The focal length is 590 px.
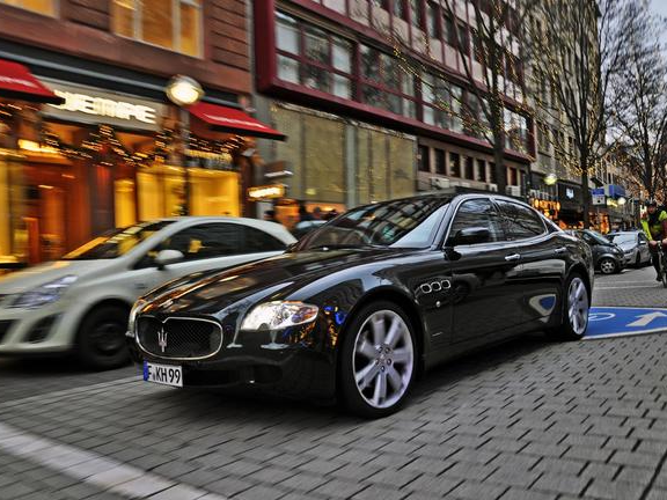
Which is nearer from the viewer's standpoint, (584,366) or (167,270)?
(584,366)

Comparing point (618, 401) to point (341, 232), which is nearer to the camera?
point (618, 401)

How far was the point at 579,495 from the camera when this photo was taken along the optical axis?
2.41m

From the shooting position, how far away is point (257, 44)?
1701 centimetres

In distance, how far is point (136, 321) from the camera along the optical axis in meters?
3.94

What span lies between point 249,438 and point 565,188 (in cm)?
4139

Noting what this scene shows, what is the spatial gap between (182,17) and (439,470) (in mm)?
14805

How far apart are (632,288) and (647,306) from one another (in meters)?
3.69

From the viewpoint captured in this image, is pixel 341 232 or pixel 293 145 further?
pixel 293 145

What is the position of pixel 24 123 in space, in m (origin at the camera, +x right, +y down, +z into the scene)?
(-6.11, -2.51, 11.81)

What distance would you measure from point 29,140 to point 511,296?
35.3 ft

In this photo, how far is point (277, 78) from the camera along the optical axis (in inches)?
669

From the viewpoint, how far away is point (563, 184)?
4056cm

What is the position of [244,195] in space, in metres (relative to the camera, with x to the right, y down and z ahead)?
(-2.47, -1.53, 16.56)

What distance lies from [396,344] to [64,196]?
11.5m

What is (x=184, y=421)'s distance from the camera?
3717 mm

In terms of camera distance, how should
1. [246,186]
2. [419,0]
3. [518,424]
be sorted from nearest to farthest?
1. [518,424]
2. [246,186]
3. [419,0]

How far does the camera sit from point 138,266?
6.11 metres

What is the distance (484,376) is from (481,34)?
42.7 feet

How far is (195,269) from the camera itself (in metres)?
6.51

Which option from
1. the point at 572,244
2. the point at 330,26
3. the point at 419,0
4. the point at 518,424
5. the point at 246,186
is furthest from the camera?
the point at 419,0

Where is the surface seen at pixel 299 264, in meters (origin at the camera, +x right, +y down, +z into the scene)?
(-0.23, 0.10, 4.02)

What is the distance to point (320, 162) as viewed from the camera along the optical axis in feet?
62.6
